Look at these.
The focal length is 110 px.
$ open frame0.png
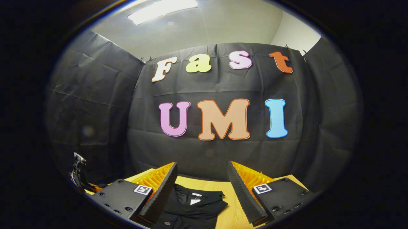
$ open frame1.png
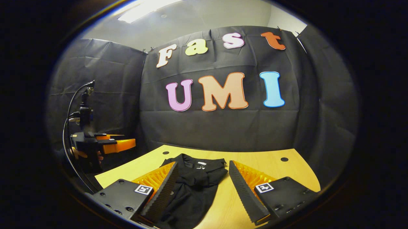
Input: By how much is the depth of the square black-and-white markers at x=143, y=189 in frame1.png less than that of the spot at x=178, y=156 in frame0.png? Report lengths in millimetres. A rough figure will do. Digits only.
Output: 686
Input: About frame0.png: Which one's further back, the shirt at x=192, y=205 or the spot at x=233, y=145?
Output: spot at x=233, y=145
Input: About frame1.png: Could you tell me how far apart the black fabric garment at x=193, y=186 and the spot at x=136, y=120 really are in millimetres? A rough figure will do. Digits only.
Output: 1072
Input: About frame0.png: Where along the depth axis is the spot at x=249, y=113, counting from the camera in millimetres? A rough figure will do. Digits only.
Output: 664
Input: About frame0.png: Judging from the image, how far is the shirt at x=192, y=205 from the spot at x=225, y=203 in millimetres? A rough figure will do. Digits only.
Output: 151
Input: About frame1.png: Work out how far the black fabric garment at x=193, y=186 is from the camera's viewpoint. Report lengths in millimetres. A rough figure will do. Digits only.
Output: 328
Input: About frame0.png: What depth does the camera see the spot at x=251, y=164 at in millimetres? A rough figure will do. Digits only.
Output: 598
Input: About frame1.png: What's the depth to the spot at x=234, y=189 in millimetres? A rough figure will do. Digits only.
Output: 299
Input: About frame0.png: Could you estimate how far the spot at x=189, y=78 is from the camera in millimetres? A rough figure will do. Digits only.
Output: 837
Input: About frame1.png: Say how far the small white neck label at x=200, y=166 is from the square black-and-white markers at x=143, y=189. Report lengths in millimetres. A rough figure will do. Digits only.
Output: 510
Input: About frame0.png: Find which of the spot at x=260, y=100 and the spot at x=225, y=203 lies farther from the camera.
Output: spot at x=260, y=100
